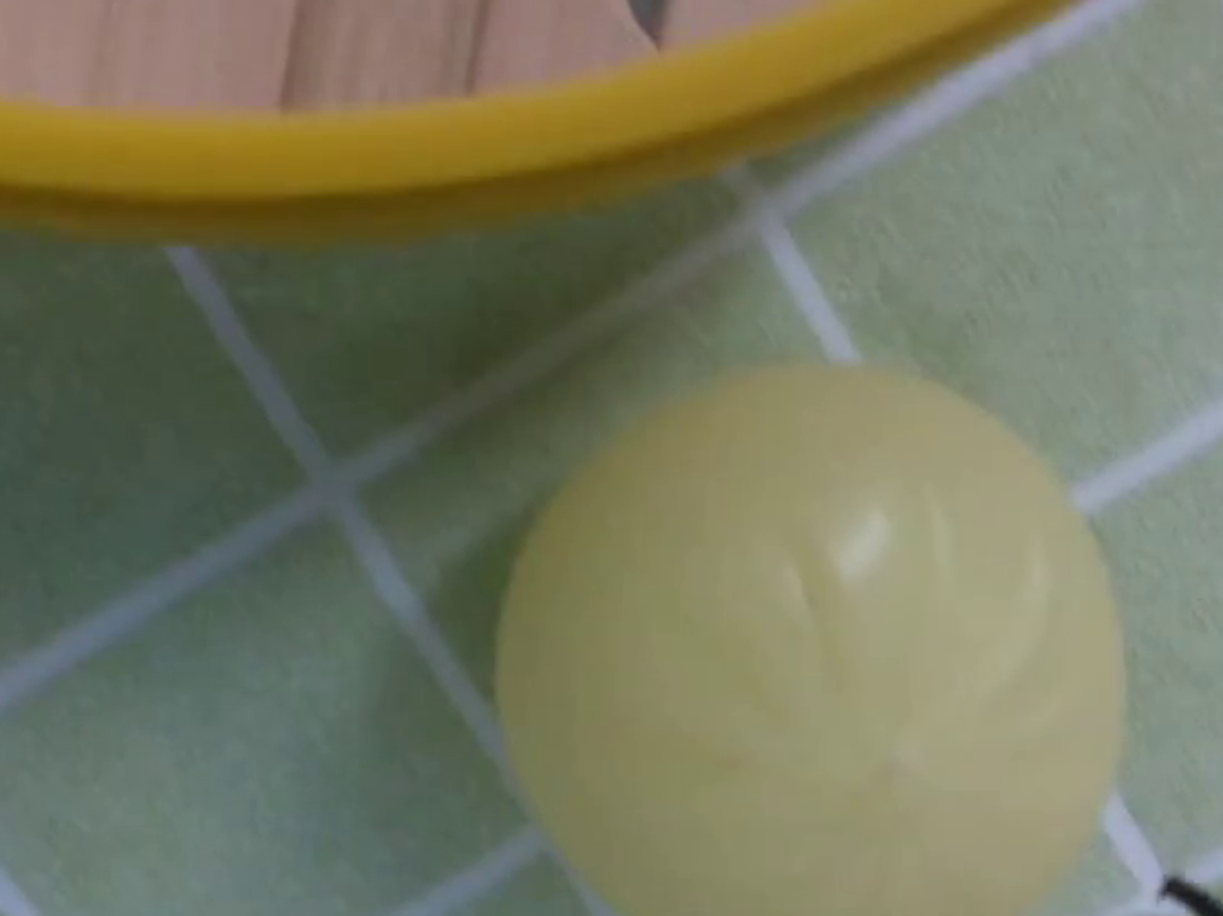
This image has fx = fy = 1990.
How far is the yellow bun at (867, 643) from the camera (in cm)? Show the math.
Actual span ≈ 5.0 cm
Edges: (564, 855), (1069, 503)
Apparent span = sqrt((1069 - 564)^2 + (855 - 503)^2) = 616 px
Distance from the camera = focal length * actual span / apparent span = 1990 * 5.0 / 616 = 16.2 cm
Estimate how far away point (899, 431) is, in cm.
16.0
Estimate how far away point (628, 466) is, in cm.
16.1
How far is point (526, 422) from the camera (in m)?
0.183
